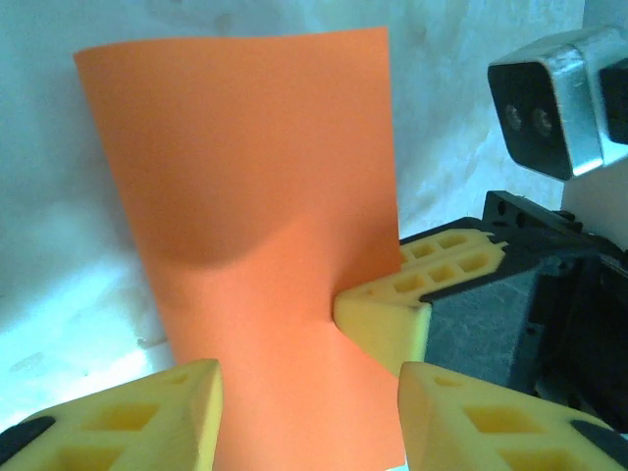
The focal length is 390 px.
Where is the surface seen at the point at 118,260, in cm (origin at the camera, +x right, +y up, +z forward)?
(-5.9, -0.7, 11.9)

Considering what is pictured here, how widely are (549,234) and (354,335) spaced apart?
0.078m

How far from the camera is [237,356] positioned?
0.131 metres

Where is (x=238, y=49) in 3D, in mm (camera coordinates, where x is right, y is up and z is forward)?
(-18, 49, 99)

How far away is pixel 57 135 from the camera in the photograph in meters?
0.103

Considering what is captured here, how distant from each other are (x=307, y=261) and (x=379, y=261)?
1.13 inches

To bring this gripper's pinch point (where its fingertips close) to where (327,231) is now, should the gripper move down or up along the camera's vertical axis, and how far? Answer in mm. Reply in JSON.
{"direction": "up", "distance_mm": 37}

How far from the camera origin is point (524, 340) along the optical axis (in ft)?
0.425

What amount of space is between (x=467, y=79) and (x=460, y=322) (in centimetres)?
20.9

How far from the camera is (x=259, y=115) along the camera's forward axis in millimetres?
106

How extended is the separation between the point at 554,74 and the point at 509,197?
2.84 inches

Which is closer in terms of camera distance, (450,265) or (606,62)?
(606,62)

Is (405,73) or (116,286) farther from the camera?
(405,73)

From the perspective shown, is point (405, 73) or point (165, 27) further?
point (405, 73)

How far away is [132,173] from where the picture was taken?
105mm

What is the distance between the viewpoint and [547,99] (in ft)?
0.377

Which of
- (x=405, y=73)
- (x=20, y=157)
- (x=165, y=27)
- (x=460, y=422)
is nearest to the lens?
(x=460, y=422)

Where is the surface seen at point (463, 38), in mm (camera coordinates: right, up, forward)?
(103, 133, 253)

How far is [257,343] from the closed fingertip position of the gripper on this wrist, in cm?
4.2

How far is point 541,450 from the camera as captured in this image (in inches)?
2.28

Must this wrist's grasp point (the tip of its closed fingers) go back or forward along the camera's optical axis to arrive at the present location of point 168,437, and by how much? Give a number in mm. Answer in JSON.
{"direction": "back", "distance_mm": 33}

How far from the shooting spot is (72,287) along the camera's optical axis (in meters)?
0.111

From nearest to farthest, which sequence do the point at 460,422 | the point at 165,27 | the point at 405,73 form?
the point at 460,422 < the point at 165,27 < the point at 405,73

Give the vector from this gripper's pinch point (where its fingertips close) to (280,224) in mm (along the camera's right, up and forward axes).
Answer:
(-9, 39, 26)

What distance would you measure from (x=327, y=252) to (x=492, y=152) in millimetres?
251

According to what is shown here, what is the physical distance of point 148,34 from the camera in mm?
115

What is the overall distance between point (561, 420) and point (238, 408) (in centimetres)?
10.4
